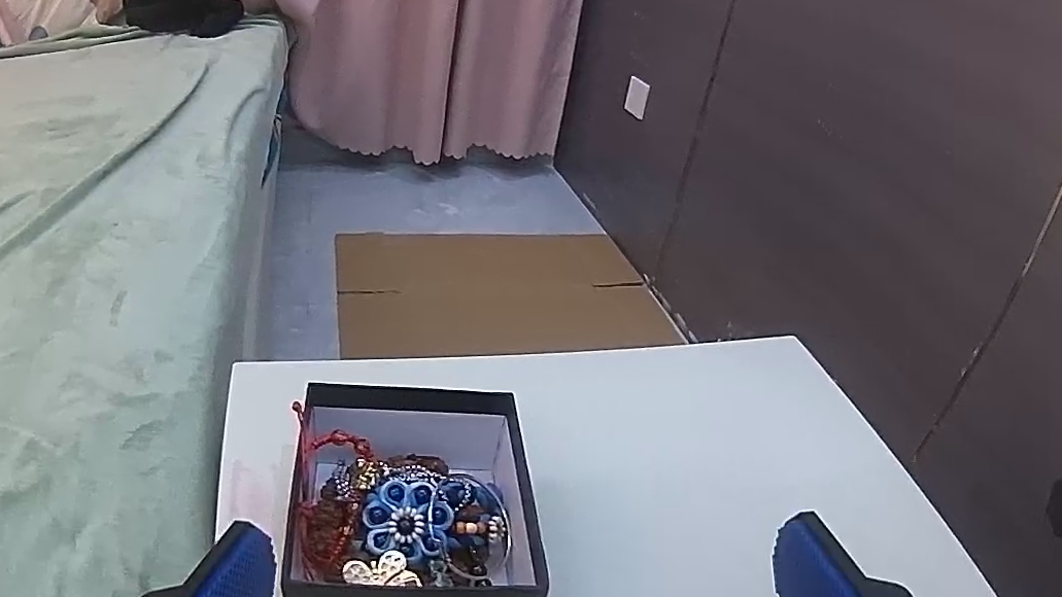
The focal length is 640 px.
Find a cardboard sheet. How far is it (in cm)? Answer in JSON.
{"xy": [413, 295], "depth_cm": 125.8}
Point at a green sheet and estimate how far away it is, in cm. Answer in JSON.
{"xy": [41, 240], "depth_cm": 45.2}
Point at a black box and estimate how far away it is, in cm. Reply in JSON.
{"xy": [471, 430], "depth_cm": 32.4}
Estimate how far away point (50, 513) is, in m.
0.258
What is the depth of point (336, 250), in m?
1.356
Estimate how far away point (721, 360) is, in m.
0.469
